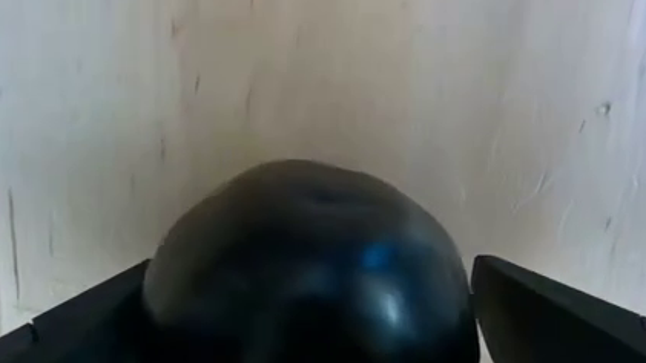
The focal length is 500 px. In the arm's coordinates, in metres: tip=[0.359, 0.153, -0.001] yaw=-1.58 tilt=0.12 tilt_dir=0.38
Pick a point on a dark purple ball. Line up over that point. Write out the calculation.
Dark purple ball: pixel (310, 323)
Spot straight below the gripper: (331, 284)
Offset right in the picture ~ -0.005 m
Offset up in the picture ~ 0.010 m (as if seen from straight overhead; perspective puts the point's pixel below the landing spot)
Picture right, in the arm's axes = (cos(yaw), sin(yaw)) = (cos(-1.58), sin(-1.58)) = (-0.009, -1.000)
Picture up, in the arm's axes = (-sin(yaw), cos(yaw)) = (1.000, -0.009)
Move = offset right * picture right + offset up * picture up = -0.005 * (-0.009, -1.000) + 0.010 * (1.000, -0.009) = (0.010, 0.005) m
New position = tip + move = (0.359, 0.153) + (0.010, 0.005) = (0.369, 0.158) m
Distance to move = sqrt(0.010**2 + 0.005**2) = 0.011 m
Lined up before the move (within 0.02 m)? 0.011 < 0.02, so yes
